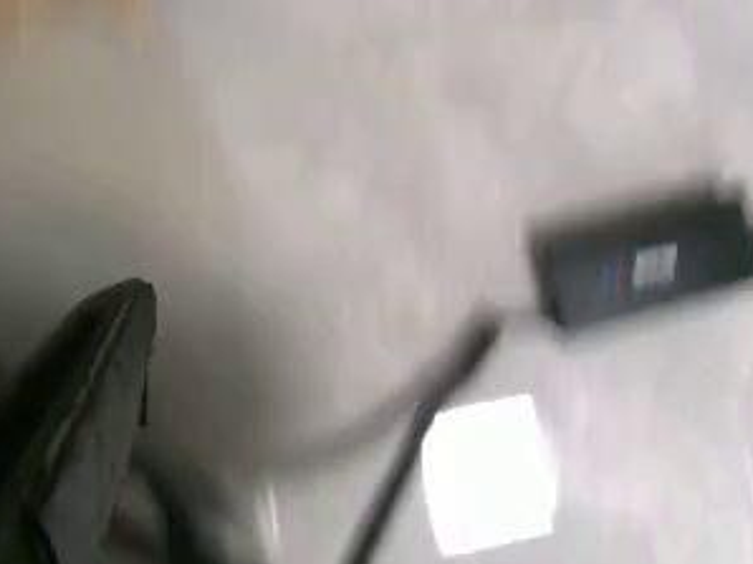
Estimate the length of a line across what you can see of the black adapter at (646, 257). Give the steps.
Actual size ~ 9.8 cm
Opposite edges: (633, 206), (658, 304)
Size in the image = sqrt((658 - 633)**2 + (304 - 206)**2) = 101 px
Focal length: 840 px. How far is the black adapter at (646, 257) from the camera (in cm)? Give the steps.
Distance = focal length * actual size / size in the image = 840 * 9.8 / 101 = 81.5 cm
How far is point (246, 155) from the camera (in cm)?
76.0
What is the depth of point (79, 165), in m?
0.750
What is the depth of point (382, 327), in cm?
78.8
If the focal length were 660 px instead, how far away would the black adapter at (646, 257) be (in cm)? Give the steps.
Distance = focal length * actual size / size in the image = 660 * 9.8 / 101 = 64.0 cm
